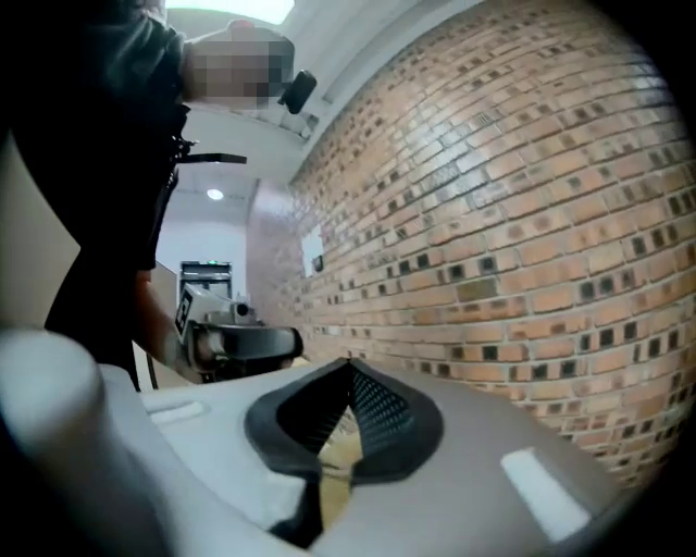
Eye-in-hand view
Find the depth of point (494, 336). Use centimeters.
34.9
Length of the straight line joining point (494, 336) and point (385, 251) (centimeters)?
47.4
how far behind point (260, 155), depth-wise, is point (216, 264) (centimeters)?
332.2
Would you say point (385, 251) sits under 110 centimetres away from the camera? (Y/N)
Y.
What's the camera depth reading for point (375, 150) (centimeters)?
66.8
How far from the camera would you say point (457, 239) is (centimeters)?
43.9
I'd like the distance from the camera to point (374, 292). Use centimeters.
69.7
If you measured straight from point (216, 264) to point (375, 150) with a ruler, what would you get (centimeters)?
598.3
